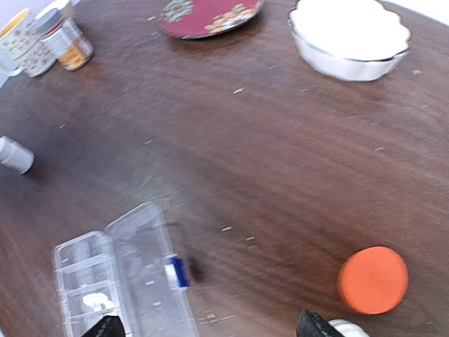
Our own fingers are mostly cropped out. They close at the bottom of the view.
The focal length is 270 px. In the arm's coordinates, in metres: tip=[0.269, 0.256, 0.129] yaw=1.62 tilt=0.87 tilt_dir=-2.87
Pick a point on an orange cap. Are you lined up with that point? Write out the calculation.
Orange cap: at (372, 276)
Going straight down, the gripper lands at: (248, 315)
Offset right in the image ≈ 0.099 m
Offset up in the image ≈ 0.018 m
Image right, in the arm's axes = (cos(yaw), sin(yaw)) = (cos(1.62), sin(1.62)) = (-0.049, 0.999)
Image up, in the arm's axes = (-sin(yaw), cos(yaw)) = (-0.999, -0.049)
Move = offset right × image right + offset up × image up = 0.099 × (-0.049, 0.999) + 0.018 × (-0.999, -0.049) = (-0.023, 0.098) m
Goal = tip + move = (0.269, 0.256) + (-0.023, 0.098) = (0.246, 0.354) m
Length of the move = √((-0.023)² + 0.098²) = 0.101 m
Lined up (within 0.02 m)? 0.101 ≥ 0.02, so no
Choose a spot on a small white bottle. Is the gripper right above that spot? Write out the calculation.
Small white bottle: at (7, 151)
Going straight down, the gripper lands at: (248, 315)
Offset right in the image ≈ -0.297 m
Offset up in the image ≈ 0.180 m
Image right, in the arm's axes = (cos(yaw), sin(yaw)) = (cos(1.62), sin(1.62)) = (-0.049, 0.999)
Image up, in the arm's axes = (-sin(yaw), cos(yaw)) = (-0.999, -0.049)
Move = offset right × image right + offset up × image up = -0.297 × (-0.049, 0.999) + 0.180 × (-0.999, -0.049) = (-0.165, -0.306) m
Goal = tip + move = (0.269, 0.256) + (-0.165, -0.306) = (0.104, -0.050) m
Length of the move = √((-0.165)² + (-0.306)²) = 0.348 m
Lined up (within 0.02 m)? 0.348 ≥ 0.02, so no
